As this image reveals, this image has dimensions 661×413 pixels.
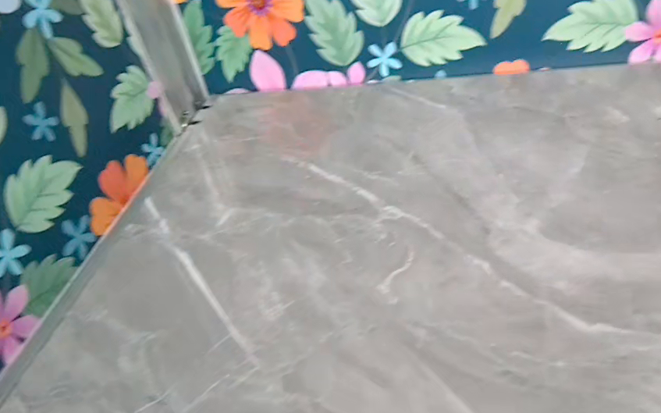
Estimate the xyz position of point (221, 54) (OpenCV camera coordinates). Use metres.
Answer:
(-0.113, -0.149, 0.583)

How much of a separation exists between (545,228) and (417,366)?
12.2 centimetres

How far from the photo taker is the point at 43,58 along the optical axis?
459 mm

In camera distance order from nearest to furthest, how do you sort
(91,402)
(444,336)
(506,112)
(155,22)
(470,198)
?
(444,336) → (91,402) → (470,198) → (506,112) → (155,22)

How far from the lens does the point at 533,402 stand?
23.2 cm

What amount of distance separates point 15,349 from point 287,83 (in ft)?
1.11

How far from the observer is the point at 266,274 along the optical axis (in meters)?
0.34

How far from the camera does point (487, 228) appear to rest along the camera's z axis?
327 mm

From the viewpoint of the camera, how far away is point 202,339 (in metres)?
0.31

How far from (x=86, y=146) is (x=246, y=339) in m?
0.28

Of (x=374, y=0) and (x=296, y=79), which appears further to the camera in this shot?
(x=296, y=79)

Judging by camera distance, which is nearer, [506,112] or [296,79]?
[506,112]

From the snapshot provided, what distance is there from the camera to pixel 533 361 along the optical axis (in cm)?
24.8

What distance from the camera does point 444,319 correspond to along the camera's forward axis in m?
0.28

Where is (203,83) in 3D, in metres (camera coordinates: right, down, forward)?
(-0.137, -0.125, 0.605)

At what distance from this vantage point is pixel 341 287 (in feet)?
1.04

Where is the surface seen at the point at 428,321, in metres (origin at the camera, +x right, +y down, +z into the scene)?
(0.055, 0.060, 0.282)

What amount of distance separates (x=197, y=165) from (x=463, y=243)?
249 mm

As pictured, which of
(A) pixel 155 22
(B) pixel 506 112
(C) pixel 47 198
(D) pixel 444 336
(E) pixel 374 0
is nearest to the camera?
(D) pixel 444 336

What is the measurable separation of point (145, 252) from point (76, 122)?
0.556 ft

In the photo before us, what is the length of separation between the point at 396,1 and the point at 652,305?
1.152 feet

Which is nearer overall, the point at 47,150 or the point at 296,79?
the point at 47,150

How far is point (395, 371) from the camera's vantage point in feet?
0.86
